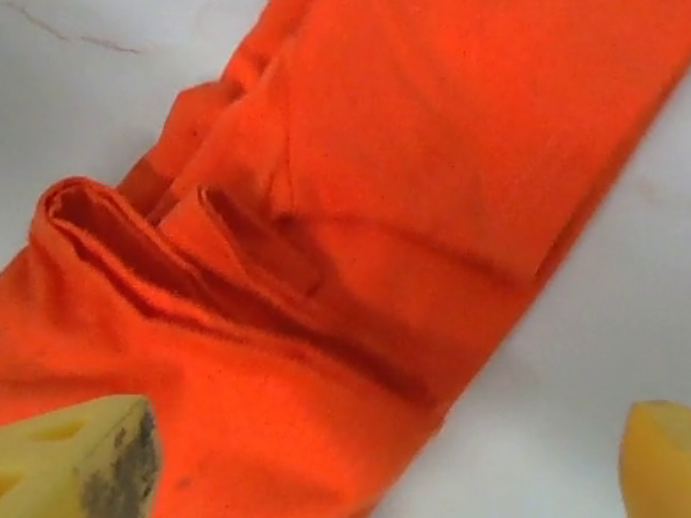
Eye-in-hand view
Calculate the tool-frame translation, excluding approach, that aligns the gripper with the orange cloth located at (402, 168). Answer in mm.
4mm to the right, 20mm down
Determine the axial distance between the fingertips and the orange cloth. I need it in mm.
127mm
